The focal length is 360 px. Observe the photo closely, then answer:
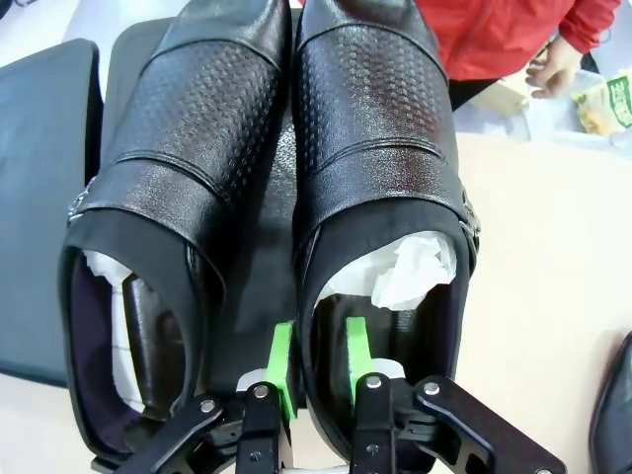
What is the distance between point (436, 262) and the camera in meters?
0.130

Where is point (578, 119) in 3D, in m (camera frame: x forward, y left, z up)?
(1.320, -1.239, 0.585)

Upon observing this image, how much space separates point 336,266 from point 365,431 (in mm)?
53

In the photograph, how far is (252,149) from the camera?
0.155 metres

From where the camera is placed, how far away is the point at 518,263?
0.297m

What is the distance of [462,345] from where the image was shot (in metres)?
0.286

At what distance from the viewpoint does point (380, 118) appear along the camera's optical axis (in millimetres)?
136

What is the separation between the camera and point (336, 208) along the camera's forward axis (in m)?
0.123

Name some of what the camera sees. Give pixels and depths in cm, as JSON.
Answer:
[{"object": "glossy black shoe", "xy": [380, 147], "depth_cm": 13.0}, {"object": "white paper stuffing", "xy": [406, 272], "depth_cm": 13.5}]

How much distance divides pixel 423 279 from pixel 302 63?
117mm

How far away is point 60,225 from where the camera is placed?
196 millimetres

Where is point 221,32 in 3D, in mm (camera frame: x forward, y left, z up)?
(153, 48, 105)

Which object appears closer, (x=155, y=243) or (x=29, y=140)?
(x=155, y=243)

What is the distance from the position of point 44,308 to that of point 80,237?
160 millimetres

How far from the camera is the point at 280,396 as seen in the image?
0.338 feet

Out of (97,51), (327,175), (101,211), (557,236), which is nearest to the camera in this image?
(101,211)

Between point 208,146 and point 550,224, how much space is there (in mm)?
322

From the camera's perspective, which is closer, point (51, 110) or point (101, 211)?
point (101, 211)
